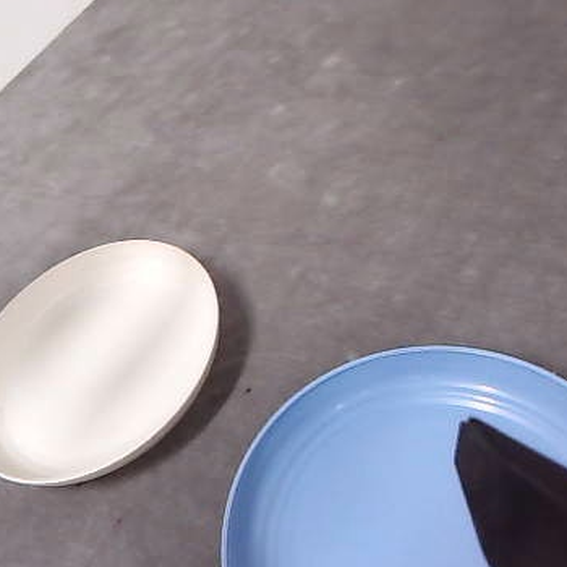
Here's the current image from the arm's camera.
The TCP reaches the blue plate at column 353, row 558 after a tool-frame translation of 81 mm right, 190 mm down and 179 mm forward.
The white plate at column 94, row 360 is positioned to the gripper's left.
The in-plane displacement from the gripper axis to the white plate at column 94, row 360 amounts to 67 mm left and 179 mm down.
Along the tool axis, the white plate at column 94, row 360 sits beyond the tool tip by 359 mm.
